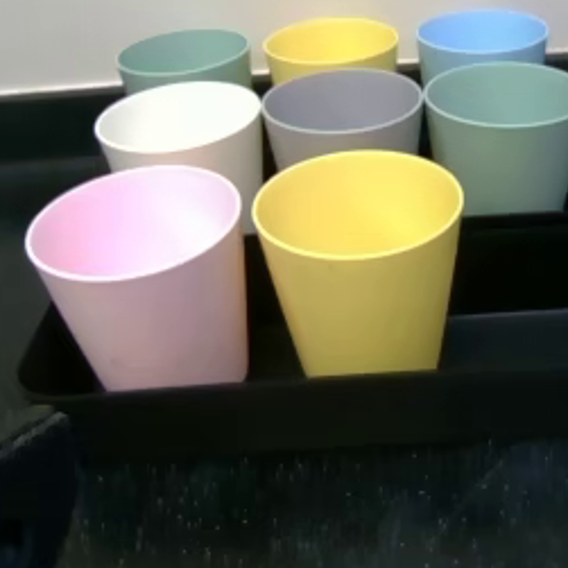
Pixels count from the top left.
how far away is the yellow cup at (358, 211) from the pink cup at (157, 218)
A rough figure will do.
Roughly 80 millimeters.

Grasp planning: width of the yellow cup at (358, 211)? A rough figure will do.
Roughly 63 millimeters.

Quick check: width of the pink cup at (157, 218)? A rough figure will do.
Roughly 65 millimeters.

